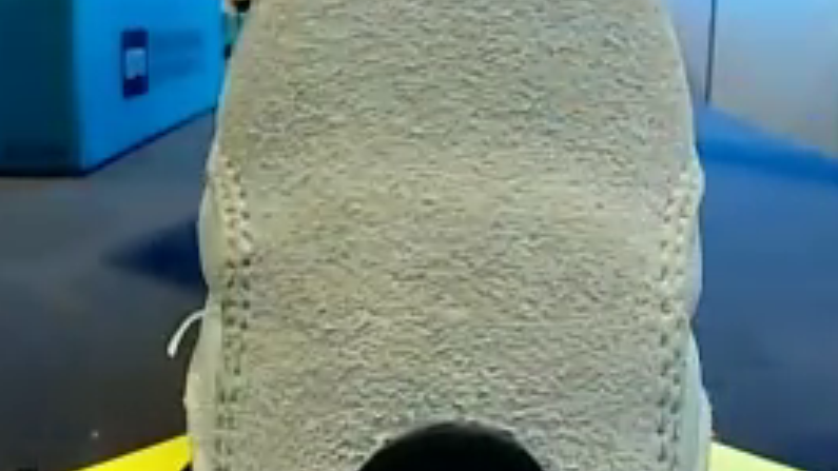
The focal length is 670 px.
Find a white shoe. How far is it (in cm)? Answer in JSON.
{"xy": [447, 216], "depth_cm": 8.9}
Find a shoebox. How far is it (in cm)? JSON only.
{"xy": [42, 77], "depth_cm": 40.7}
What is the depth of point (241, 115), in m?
0.095
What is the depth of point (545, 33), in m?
0.094
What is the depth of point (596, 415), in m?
0.084
